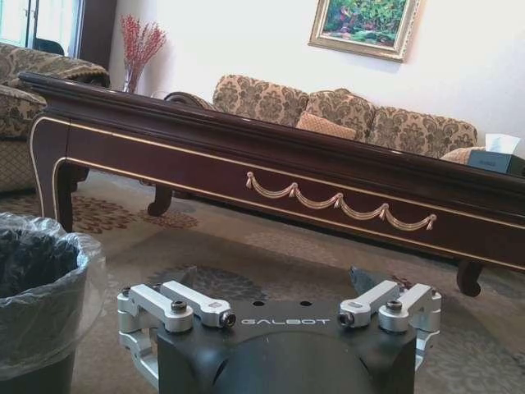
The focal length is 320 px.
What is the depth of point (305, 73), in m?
2.801
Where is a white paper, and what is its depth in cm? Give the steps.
Location: (498, 143)
Edges: (486, 141), (516, 145)
Span in pixels = sqrt((516 - 486)**2 + (145 - 141)**2) = 30 px
True span ~ 9.7 cm
Distance from the camera = focal length * true span / span in pixels = 320 * 9.7 / 30 = 103.5 cm
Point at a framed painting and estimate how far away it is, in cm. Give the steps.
Location: (372, 28)
Edges: (317, 14), (411, 31)
Span in pixels = sqrt((411 - 317)**2 + (31 - 14)**2) = 96 px
True span ~ 79.0 cm
Distance from the camera = focal length * true span / span in pixels = 320 * 79.0 / 96 = 263.3 cm
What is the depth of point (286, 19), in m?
2.761
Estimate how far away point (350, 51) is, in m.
2.717
